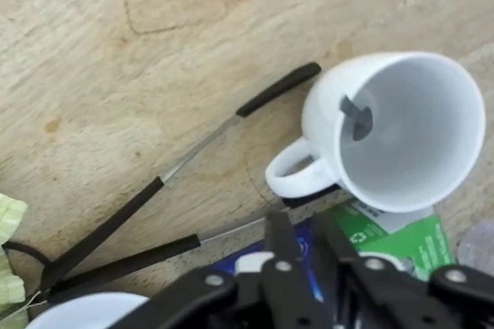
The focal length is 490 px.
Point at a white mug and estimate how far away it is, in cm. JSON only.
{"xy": [388, 145], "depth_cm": 36.3}
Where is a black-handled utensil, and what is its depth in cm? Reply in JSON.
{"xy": [58, 269], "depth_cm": 36.9}
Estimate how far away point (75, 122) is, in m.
0.363
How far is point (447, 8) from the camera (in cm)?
38.1
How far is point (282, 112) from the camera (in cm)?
38.6
